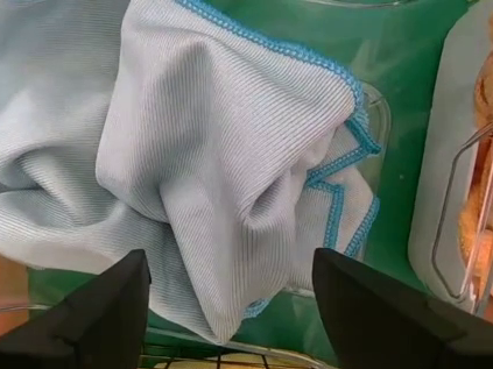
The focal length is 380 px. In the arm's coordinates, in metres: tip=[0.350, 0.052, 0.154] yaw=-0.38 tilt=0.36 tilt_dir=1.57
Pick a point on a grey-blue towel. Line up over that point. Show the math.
Grey-blue towel: pixel (160, 175)
Going straight down, the gripper lands at: (234, 250)
Error right in the picture ≈ -0.032 m
Error up in the picture ≈ 0.031 m
Picture right, in the arm's axes = (cos(yaw), sin(yaw)) = (cos(-0.38), sin(-0.38)) = (0.929, -0.371)
Picture up, in the arm's axes = (-sin(yaw), cos(yaw)) = (0.371, 0.929)
Move = error right × picture right + error up × picture up = -0.032 × (0.929, -0.371) + 0.031 × (0.371, 0.929) = (-0.018, 0.041) m
Goal = tip + move = (0.350, 0.052) + (-0.018, 0.041) = (0.332, 0.093) m
Distance to move = √((-0.018)² + 0.041²) = 0.045 m
Already lined up (within 0.02 m)? 0.045 ≥ 0.02, so no
